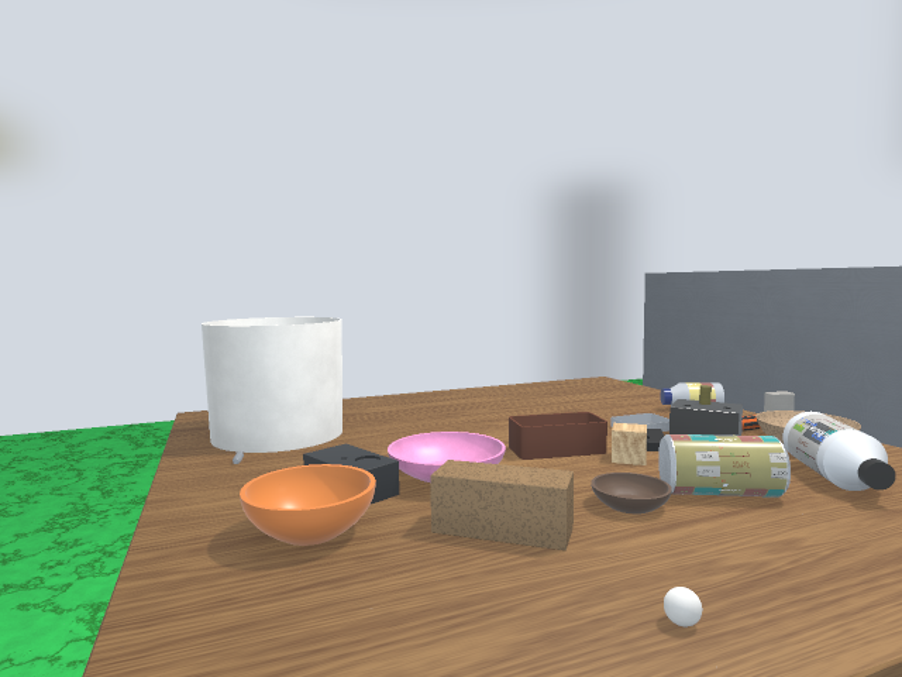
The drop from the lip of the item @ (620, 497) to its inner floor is 20 millimeters.
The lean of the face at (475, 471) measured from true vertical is 89°.
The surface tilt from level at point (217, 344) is 89°.
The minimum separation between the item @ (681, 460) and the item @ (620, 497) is 7 millimeters.
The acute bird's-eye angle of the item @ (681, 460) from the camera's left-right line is 7°.
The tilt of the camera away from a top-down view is 84°.
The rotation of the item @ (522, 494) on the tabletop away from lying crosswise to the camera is 19°.
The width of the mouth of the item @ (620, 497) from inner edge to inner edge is 76 millimeters.
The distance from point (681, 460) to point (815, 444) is 187 millimeters.
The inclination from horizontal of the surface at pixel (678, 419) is 90°.
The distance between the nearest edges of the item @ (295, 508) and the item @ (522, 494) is 54 millimeters.
